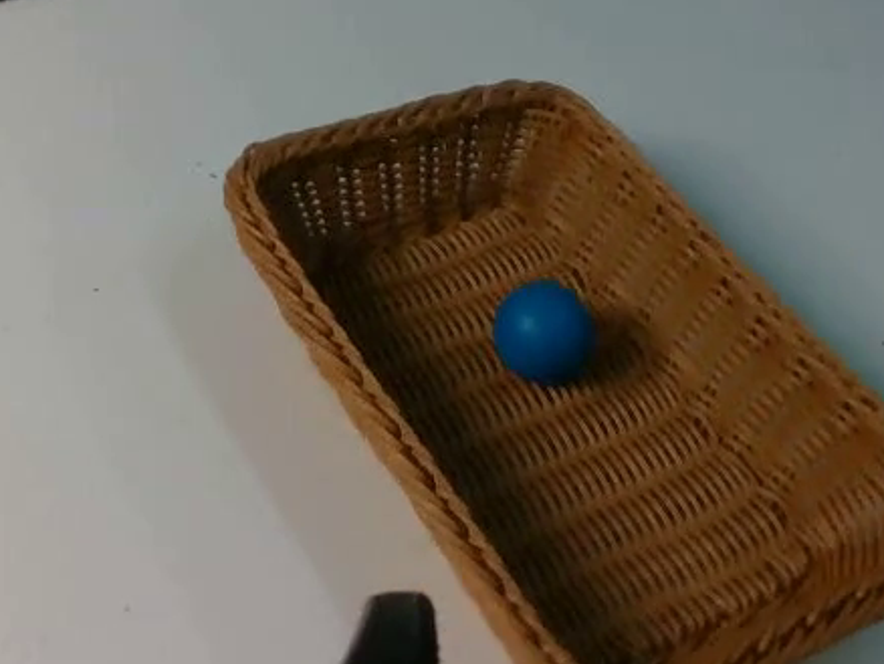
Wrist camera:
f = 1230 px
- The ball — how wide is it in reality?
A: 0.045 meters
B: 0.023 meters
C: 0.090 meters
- A
